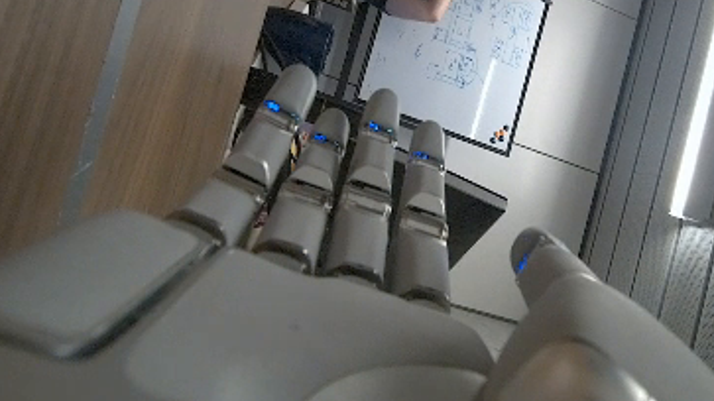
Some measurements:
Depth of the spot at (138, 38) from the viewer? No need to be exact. 27 cm
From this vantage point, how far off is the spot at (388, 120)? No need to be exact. 15 cm
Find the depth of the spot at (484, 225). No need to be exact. 82 cm
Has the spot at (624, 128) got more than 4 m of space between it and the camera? no
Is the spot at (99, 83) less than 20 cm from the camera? no
